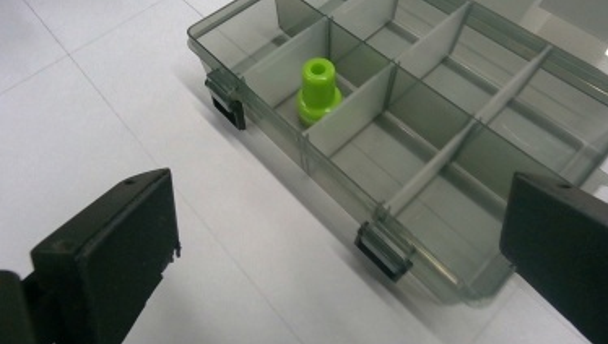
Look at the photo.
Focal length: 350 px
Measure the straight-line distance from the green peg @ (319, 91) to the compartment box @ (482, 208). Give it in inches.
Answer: 4.1
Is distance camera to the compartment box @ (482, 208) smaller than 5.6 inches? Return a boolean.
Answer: False
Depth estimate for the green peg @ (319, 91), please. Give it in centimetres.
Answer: 18.3
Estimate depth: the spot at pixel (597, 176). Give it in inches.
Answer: 5.9
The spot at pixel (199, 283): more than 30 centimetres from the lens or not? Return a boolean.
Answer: False
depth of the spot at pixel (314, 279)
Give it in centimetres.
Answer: 17.4
